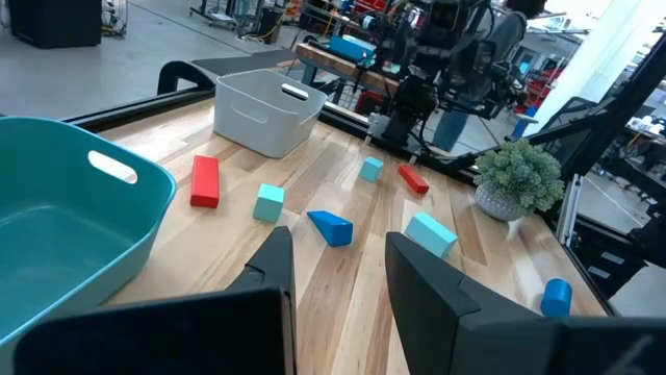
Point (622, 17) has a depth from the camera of 344.1 centimeters.
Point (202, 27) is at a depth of 477.9 centimeters.
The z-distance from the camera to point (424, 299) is 7.0 centimeters.
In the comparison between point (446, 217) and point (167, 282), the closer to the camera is point (167, 282).
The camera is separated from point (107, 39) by 331.3 centimeters.
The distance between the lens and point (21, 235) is 26.2 centimeters.
